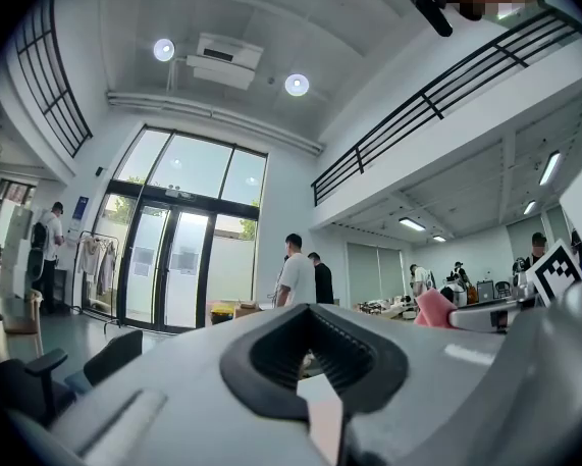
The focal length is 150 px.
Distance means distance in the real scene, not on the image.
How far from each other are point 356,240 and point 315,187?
182.2 cm

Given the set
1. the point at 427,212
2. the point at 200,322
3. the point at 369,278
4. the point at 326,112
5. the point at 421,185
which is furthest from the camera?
the point at 369,278

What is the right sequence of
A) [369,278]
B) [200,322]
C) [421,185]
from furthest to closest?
[369,278] → [200,322] → [421,185]

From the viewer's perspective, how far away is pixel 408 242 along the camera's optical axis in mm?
5082

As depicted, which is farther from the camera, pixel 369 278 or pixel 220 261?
pixel 369 278

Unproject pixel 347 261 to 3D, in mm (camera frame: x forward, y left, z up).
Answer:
(3644, -1386, -721)

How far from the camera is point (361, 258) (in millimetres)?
4177

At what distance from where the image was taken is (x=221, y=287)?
268.4cm

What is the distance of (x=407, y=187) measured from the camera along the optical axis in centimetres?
204.1

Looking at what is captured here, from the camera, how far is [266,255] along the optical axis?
294.3cm

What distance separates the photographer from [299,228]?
11.031 feet

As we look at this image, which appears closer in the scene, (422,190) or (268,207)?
(422,190)

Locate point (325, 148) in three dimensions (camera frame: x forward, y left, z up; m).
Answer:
(3.698, -0.889, 2.256)

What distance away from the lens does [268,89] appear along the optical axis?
3.006 meters

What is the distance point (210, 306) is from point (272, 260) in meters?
1.428

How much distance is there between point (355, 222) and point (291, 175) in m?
1.978

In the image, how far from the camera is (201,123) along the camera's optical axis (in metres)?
2.925

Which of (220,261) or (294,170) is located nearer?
(220,261)

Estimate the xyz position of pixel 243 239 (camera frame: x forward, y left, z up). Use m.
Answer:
(3.102, 0.977, -0.127)

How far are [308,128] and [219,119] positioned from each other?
2467mm

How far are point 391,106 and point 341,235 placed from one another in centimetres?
300.8

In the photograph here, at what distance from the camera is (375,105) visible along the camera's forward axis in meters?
2.203

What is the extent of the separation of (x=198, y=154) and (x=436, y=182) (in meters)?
4.777
